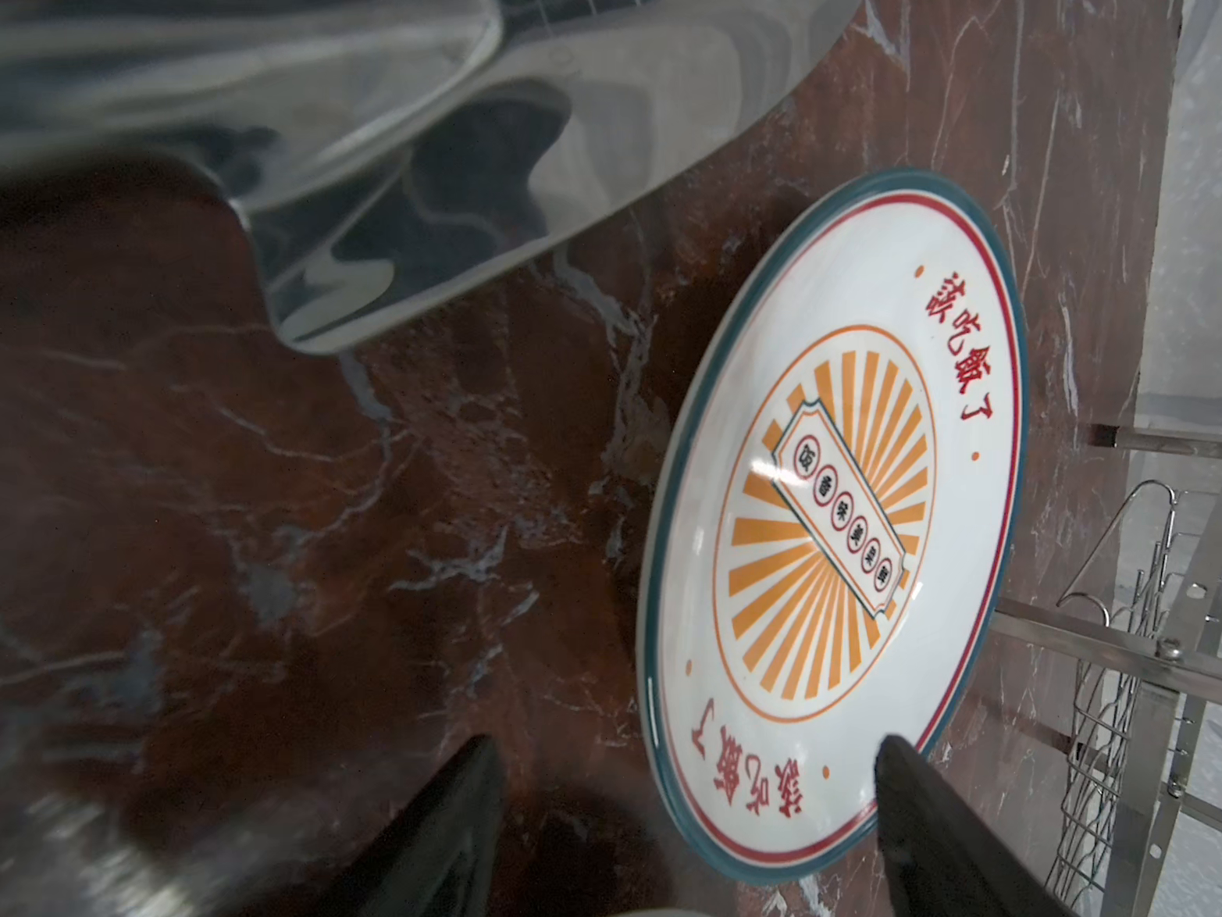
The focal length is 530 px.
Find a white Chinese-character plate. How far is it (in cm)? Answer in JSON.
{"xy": [840, 490], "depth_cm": 17.2}
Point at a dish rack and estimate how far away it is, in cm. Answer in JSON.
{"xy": [1152, 672], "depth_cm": 21.3}
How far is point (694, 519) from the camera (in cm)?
11.5
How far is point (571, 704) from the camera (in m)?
0.123
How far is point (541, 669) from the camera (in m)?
0.116
